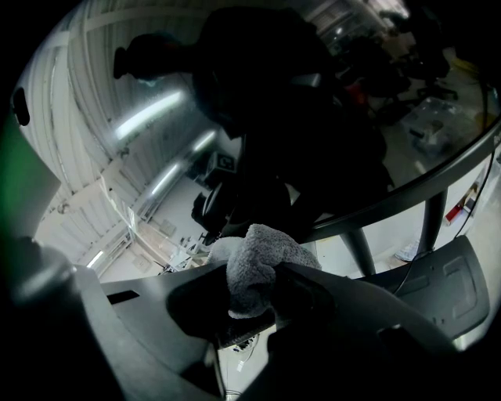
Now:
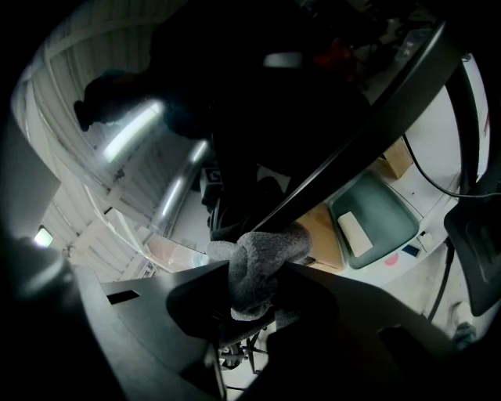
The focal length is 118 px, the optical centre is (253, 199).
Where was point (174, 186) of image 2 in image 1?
[171, 169]
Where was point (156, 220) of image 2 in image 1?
[144, 196]
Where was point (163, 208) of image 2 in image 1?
[154, 187]
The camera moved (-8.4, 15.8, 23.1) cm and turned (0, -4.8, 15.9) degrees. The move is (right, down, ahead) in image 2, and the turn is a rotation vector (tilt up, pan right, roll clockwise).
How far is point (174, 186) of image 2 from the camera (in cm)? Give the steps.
In image 1: (171, 169)
Lens distortion: too large to triangulate
Depth: about 331.7 cm
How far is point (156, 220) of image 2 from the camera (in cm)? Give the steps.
In image 1: (144, 196)
Lens distortion: too large to triangulate
Depth: about 281.2 cm
